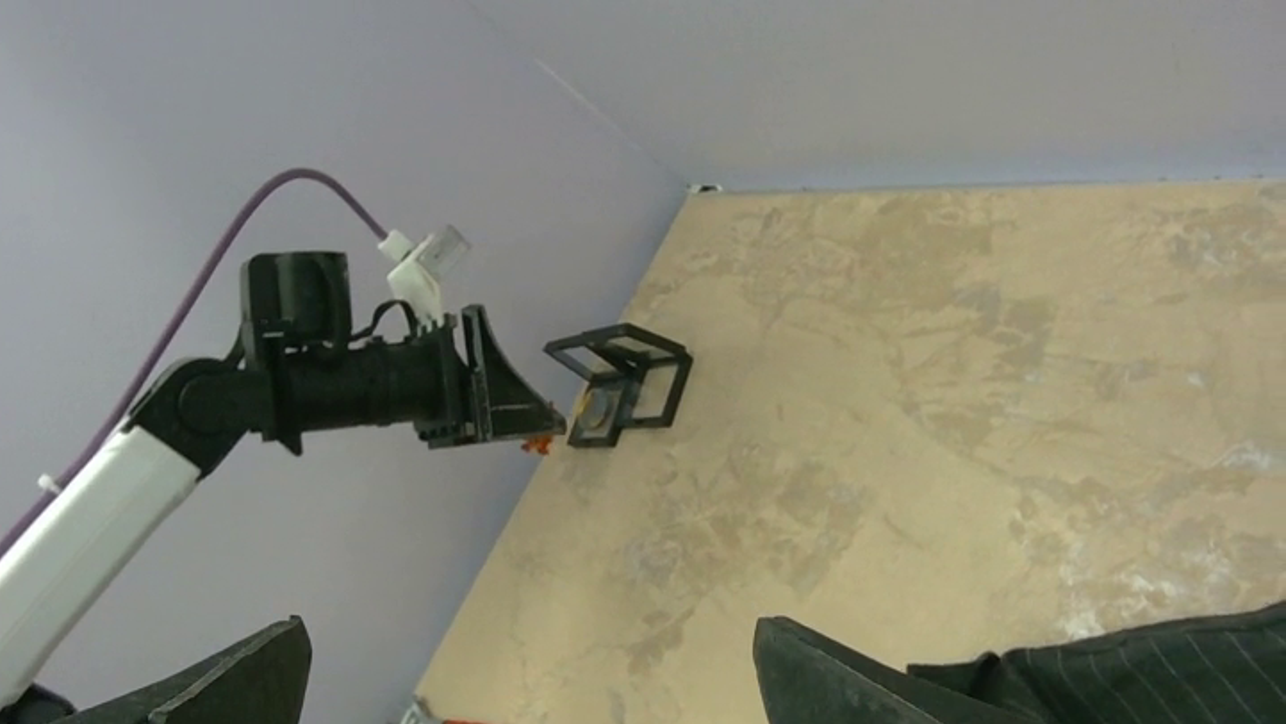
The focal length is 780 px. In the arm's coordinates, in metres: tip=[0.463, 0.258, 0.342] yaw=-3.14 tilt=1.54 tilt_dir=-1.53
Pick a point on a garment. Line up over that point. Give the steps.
Garment: pixel (1172, 691)
Spot straight below the gripper: below the picture
Gap right in the picture ≈ 0.044 m
Gap up in the picture ≈ 0.062 m
Picture right, in the arm's axes = (cos(yaw), sin(yaw)) = (cos(-3.14), sin(-3.14)) = (-1.000, -0.002)
Picture up, in the arm's axes = (-sin(yaw), cos(yaw)) = (0.002, -1.000)
Move = gap right × picture right + gap up × picture up = 0.044 × (-1.000, -0.002) + 0.062 × (0.002, -1.000) = (-0.044, -0.062) m
Goal = tip + move = (0.463, 0.258) + (-0.044, -0.062) = (0.419, 0.196) m
Length of the move = √((-0.044)² + (-0.062)²) = 0.076 m
Lined up to begin with (within 0.02 m)? 0.076 ≥ 0.02, so no
